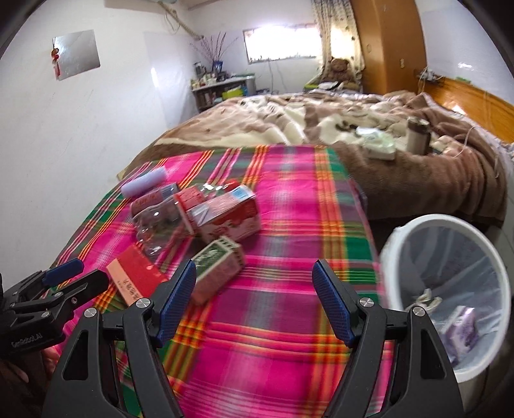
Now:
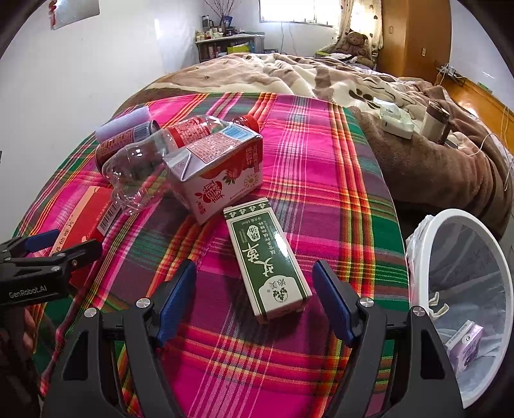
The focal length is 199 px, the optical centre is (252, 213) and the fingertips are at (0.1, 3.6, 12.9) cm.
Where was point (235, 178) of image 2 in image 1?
[239, 225]
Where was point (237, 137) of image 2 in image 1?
[239, 197]
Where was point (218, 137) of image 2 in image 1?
[226, 197]
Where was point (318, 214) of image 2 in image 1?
[304, 242]
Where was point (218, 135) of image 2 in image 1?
[227, 196]
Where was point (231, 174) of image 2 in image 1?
[235, 222]
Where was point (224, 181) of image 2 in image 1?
[230, 226]
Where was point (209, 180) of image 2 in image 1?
[218, 226]
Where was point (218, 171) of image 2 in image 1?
[224, 220]
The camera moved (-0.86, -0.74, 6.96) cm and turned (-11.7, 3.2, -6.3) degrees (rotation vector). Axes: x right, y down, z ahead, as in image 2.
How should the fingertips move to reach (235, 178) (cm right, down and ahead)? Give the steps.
In image 1: (239, 225)
Lens distortion: small
Without the rotation = (239, 225) rotated by (11.7, -3.2, 6.3) degrees = (229, 182)
Shift in x = 229 - 235 = -6 px, too small to triangulate
Depth by eye ≈ 15.2 cm
Right of the camera = (x - centre x) × depth / focal length = (235 - 252) × 15.2 / 199 = -1.3 cm
Down from the camera = (y - centre y) × depth / focal length = (178 - 213) × 15.2 / 199 = -2.7 cm
From the fingertips = (right, down, depth) - fingertips = (-1.3, -2.7, 15.2) - (0.1, 3.6, 12.9) = (-1.4, -6.3, 2.3) cm
Between the fingers? no
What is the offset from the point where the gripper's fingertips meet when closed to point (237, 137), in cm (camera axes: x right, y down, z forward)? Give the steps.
In image 1: (239, 197)
Lens distortion: too large to triangulate
Depth by eye ≈ 14.0 cm
Right of the camera ≈ -1.1 cm
Down from the camera ≈ -5.6 cm
From the fingertips = (right, down, depth) - fingertips = (-1.1, -5.6, 14.0) - (0.1, 3.6, 12.9) = (-1.2, -9.2, 1.1) cm
Between the fingers? no
